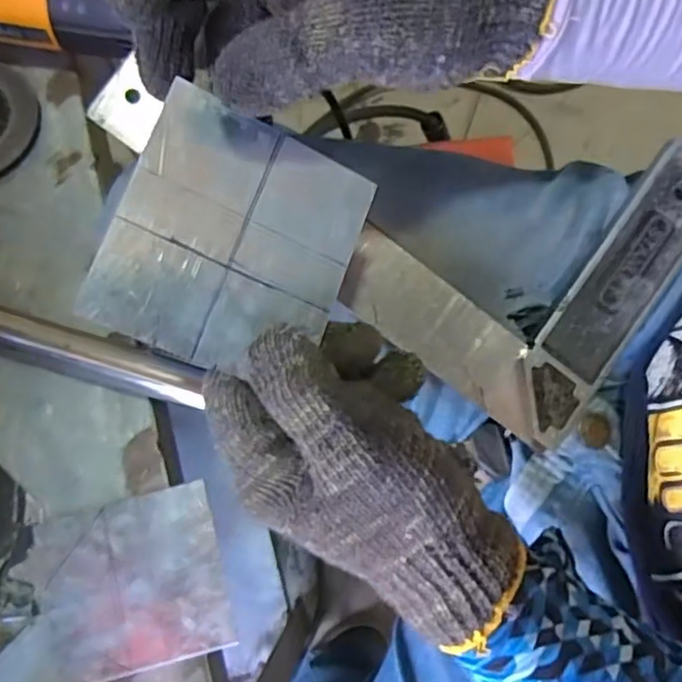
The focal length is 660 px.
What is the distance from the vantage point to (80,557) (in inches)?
14.89

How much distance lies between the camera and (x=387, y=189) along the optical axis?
34.7cm

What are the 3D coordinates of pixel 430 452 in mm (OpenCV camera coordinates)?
(34, 42, 246)

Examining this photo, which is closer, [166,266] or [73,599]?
[166,266]

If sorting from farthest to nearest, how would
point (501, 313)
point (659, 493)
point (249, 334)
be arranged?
point (501, 313)
point (659, 493)
point (249, 334)

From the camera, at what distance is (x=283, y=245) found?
273 mm

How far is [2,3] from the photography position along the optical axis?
408 millimetres

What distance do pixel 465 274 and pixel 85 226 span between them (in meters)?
0.243

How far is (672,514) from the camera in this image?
309 millimetres

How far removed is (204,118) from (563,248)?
207mm

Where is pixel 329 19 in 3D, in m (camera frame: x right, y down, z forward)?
(-0.004, -0.109, 0.224)

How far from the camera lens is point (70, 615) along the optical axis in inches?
14.68

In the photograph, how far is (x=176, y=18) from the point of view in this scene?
25.3 cm

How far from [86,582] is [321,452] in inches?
8.49

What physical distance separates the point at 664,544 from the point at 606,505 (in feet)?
0.176

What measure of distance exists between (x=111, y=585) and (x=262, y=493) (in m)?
0.176

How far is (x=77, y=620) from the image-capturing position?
0.373m

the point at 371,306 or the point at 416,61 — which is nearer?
the point at 416,61

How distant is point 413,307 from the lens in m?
0.352

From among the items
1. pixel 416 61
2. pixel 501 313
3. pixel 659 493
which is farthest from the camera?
pixel 501 313

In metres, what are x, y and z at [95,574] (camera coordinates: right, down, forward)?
(-0.139, 0.133, 0.377)

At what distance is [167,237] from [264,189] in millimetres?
44

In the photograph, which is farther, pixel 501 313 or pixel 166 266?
pixel 501 313
